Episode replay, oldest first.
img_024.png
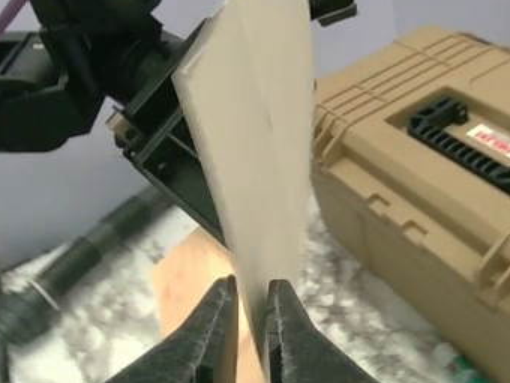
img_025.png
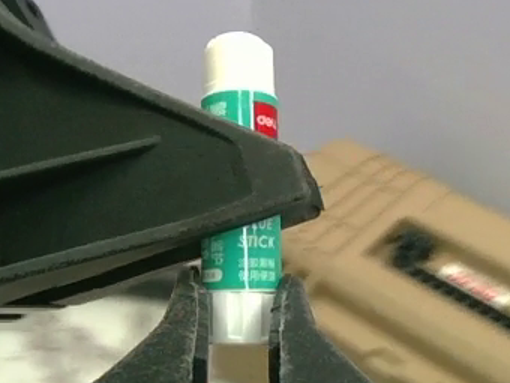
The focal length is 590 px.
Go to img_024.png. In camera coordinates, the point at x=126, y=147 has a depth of 30.5 cm.
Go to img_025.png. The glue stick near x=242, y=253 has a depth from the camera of 13.2 cm.
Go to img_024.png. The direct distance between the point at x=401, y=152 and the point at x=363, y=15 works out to 51.5 cm.
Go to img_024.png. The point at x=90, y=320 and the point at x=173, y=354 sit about 71.7 cm from each other.
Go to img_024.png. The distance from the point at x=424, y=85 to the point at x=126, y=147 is 38.1 cm.
